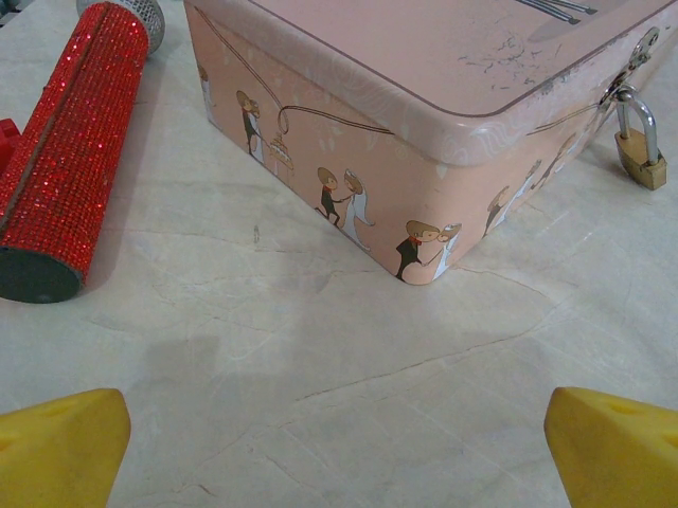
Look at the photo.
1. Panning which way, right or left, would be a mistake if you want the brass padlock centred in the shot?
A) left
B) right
A
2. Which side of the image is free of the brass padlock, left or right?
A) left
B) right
A
